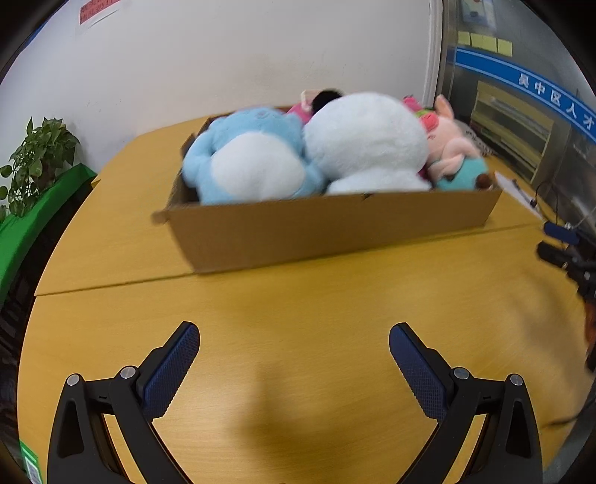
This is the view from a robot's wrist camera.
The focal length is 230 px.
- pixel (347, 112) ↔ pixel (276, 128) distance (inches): 3.3
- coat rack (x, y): Not in view
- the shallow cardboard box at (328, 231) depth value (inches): 9.2
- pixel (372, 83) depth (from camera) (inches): 29.1
